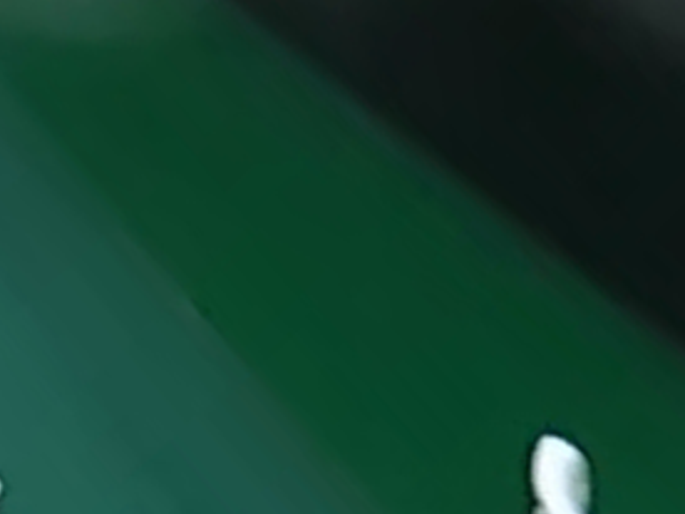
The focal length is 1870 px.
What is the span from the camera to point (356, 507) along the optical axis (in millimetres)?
1148

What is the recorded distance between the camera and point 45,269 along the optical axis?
3.231 feet

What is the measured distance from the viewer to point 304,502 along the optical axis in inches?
42.74

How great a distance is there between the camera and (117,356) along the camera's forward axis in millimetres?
1003

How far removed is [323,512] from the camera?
110.3 cm

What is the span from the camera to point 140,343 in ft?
3.394

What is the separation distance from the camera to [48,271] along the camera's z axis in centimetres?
98.6

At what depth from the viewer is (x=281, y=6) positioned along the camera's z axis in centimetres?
205.8
